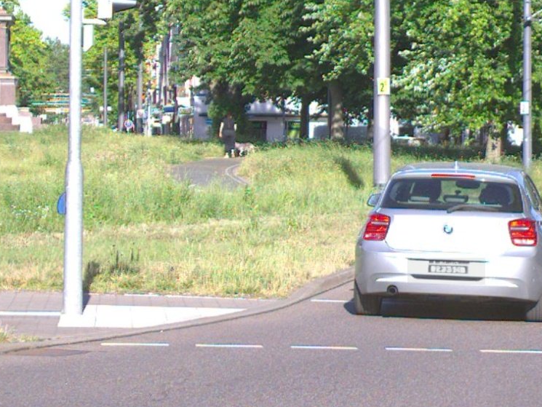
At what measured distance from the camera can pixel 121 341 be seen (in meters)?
18.9

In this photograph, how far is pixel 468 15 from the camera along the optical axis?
7893 centimetres

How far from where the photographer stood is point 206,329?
67.7ft

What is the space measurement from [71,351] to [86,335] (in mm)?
1245

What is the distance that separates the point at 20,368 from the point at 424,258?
224 inches

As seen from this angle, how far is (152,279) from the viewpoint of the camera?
25.0 meters

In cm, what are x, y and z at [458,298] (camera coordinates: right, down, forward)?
(161, 81, 2136)

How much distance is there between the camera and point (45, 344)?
18427 millimetres

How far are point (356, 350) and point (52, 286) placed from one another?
22.4 feet

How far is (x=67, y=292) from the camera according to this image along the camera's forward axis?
2426 cm

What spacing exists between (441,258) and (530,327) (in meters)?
1.18

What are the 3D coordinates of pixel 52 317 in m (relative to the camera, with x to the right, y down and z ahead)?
(-1.84, 0.96, 21.06)

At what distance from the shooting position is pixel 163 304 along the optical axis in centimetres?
2341

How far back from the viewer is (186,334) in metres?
19.9

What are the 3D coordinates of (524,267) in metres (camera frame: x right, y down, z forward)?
(2.16, 0.54, 21.26)

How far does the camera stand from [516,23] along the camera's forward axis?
261ft
